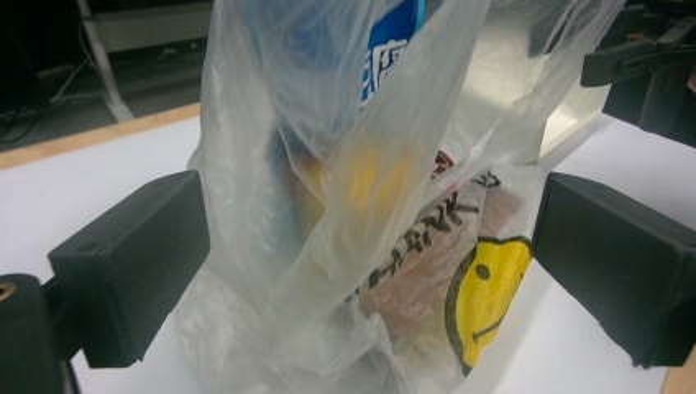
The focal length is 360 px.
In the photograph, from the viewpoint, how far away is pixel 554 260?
0.089 m

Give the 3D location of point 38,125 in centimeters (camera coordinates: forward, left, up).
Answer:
(142.3, 124.6, 29.0)

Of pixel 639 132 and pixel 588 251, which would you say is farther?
pixel 639 132

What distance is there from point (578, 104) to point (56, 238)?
692 mm

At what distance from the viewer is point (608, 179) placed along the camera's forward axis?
0.460 meters

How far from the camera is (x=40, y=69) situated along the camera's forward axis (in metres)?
1.588

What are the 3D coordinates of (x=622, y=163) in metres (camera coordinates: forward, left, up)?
(0.495, -0.385, 0.048)

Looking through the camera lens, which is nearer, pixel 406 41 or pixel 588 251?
pixel 588 251

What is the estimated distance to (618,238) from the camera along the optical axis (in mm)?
71

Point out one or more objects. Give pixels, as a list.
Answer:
- bag (353, 222)

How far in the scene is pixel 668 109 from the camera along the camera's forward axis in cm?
27.9

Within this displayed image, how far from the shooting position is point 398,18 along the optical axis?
0.256 meters

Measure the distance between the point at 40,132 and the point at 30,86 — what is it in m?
0.178

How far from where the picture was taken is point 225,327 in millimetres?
227

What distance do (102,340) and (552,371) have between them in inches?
11.73

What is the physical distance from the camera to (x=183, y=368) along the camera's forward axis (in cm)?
22.9

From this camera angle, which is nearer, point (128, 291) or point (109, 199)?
point (128, 291)

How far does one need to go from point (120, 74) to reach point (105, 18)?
0.495 meters
